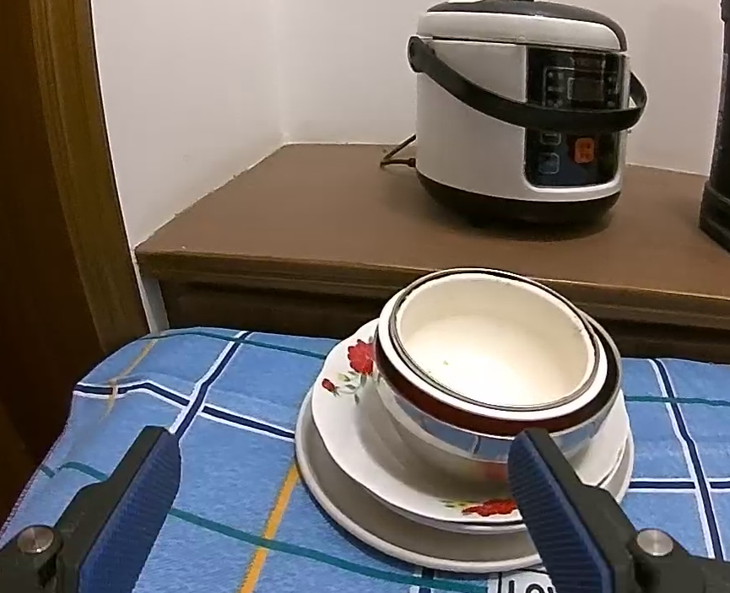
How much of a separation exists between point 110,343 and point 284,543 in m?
0.263

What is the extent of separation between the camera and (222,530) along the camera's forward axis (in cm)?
24.0

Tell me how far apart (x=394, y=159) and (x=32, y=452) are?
595mm

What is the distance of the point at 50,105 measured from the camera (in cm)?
30.5

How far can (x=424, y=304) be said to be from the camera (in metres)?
0.277

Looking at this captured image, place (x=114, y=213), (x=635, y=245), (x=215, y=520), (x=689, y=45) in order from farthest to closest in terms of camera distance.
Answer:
(x=689, y=45) → (x=635, y=245) → (x=114, y=213) → (x=215, y=520)

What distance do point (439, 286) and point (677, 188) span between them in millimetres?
500

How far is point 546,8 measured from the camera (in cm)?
35.5

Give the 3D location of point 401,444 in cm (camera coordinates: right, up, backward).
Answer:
(1.8, -7.3, -24.9)

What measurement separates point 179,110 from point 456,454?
1.420 feet

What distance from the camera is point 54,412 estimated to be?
1.524 ft

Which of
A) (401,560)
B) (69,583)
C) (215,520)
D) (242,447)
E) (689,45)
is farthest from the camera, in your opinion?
(689,45)

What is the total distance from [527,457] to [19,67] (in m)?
0.391

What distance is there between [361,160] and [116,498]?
62.5 centimetres

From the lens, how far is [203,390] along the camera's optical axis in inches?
12.94

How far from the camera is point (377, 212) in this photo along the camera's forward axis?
19.72 inches

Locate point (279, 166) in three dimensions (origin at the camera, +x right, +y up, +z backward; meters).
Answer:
(-0.111, 0.170, -0.661)

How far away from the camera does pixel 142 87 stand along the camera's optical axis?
0.412m

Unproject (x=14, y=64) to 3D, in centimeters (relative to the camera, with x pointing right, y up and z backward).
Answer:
(-25.2, 17.0, -28.6)

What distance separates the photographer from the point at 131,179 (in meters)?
0.418

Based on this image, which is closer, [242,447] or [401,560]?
[401,560]

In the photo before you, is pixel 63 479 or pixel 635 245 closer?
pixel 63 479

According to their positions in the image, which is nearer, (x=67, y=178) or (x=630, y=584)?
(x=630, y=584)
